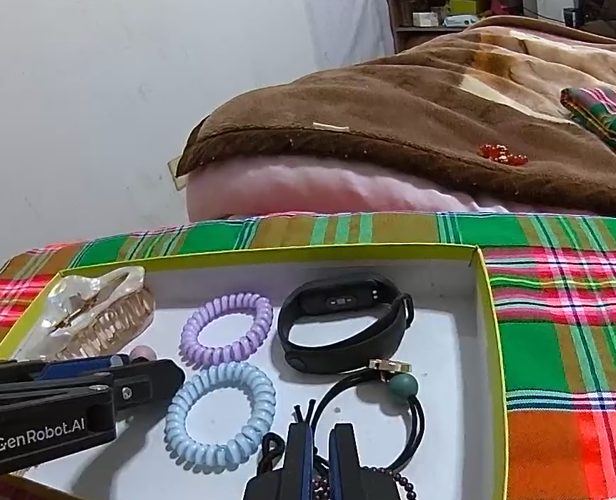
Query: What depth would a depth sensor at the camera report for the spot at pixel [583, 15]? Reply in plain English.
Result: The spot at pixel [583, 15] sits about 1.628 meters away.
Query: I need to know which of the spot at pixel [274, 296] and the spot at pixel [86, 171] is farther from the camera. Reply in plain English.
Result: The spot at pixel [86, 171] is the farther one.
Query: Camera-to-spot at pixel [242, 142] range? Reply in plain English.
Result: Maybe 0.479 meters.
Query: Let me know the depth of the spot at pixel [443, 344]. Reply in plain English.
Result: It's roughly 0.199 meters from the lens.
